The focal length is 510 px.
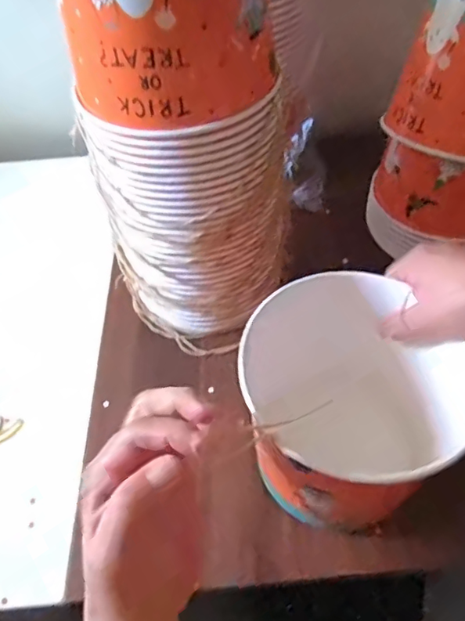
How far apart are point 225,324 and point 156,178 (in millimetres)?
184

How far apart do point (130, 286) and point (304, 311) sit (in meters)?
0.19

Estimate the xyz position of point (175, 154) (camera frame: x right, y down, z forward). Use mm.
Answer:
(-42, -117, 381)

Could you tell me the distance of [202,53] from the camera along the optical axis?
33.2 cm

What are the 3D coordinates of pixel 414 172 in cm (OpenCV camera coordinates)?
(18.8, -14.2, 51.5)

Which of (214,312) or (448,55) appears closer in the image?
(448,55)

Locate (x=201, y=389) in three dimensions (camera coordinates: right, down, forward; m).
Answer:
(-0.029, 0.076, 0.506)

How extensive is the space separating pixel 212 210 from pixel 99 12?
0.16 m

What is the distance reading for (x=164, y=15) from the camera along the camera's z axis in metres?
0.31

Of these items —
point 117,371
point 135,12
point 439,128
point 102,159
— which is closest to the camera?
point 135,12

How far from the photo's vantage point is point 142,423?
27.4 centimetres

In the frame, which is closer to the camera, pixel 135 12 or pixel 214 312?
pixel 135 12

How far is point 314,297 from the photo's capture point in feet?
1.64

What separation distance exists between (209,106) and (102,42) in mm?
80

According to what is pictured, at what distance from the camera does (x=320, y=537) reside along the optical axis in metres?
0.41

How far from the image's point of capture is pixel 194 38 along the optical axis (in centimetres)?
32.4

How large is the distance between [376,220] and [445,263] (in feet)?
0.82

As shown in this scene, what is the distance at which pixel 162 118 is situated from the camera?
35.9 centimetres

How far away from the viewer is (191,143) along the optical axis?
37.5cm

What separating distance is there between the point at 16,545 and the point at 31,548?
0.039 feet

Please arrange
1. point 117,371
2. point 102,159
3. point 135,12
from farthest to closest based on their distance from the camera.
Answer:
point 117,371 > point 102,159 > point 135,12

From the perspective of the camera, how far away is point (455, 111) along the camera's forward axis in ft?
1.47

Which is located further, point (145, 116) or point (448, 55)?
point (448, 55)
